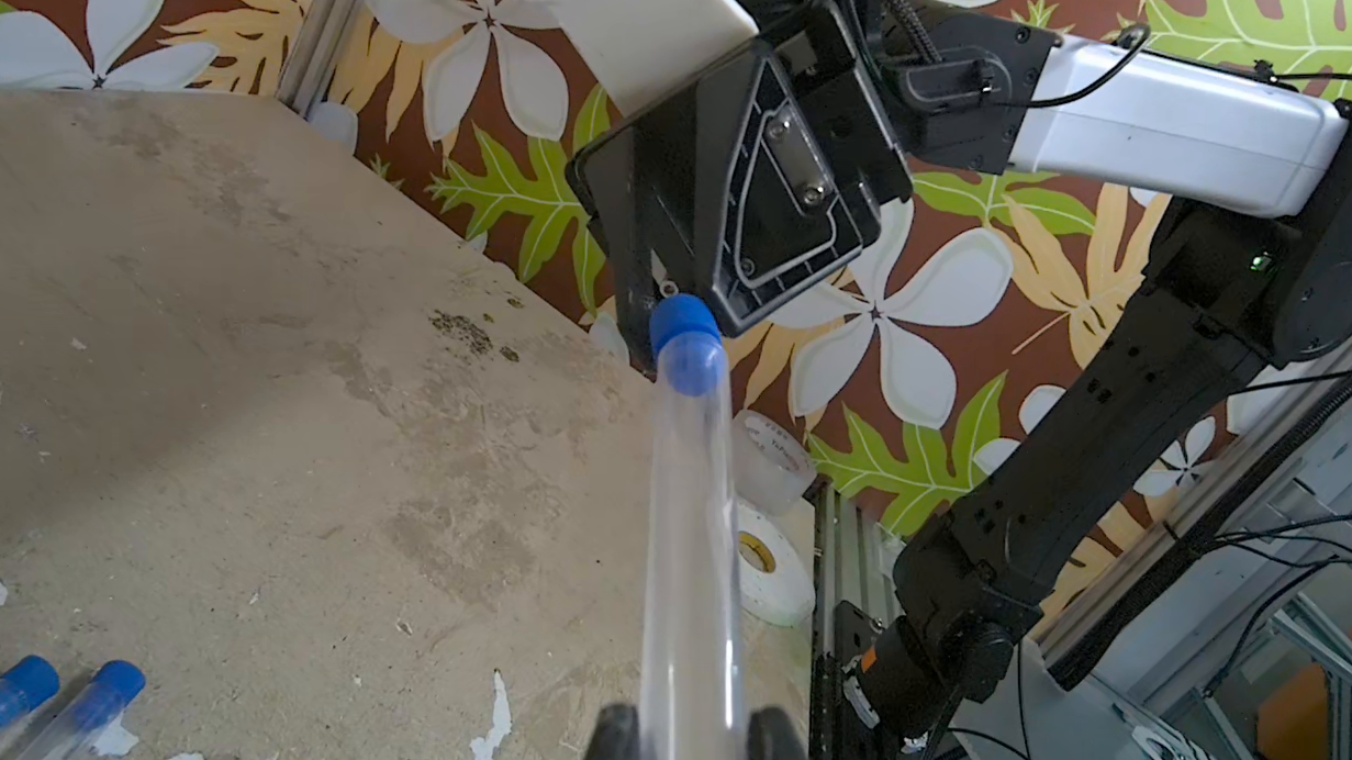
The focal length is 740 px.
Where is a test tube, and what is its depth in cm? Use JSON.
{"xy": [691, 715], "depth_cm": 7.9}
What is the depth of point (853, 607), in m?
0.643
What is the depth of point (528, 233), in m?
0.844
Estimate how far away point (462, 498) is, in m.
0.476
